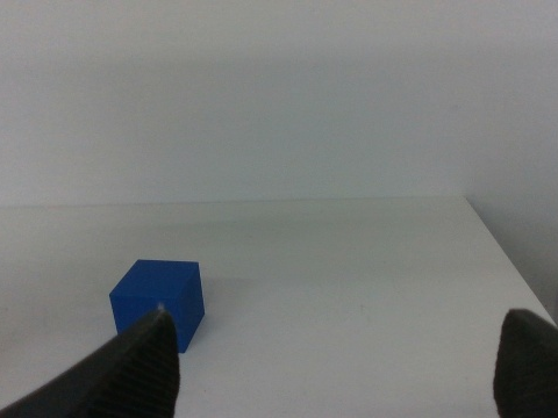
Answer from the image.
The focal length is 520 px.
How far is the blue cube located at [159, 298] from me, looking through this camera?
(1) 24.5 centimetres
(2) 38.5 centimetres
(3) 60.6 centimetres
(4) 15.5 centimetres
(2) 38.5 centimetres
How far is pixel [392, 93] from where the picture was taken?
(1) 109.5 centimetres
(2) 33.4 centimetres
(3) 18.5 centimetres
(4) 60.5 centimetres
(4) 60.5 centimetres
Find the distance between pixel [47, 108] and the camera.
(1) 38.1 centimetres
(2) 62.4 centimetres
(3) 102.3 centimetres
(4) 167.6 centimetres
(2) 62.4 centimetres
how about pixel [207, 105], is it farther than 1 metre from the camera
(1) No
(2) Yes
(1) No
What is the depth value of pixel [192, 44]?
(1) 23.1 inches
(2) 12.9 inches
(1) 23.1 inches
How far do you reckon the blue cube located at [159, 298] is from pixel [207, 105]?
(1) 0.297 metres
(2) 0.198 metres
(1) 0.297 metres
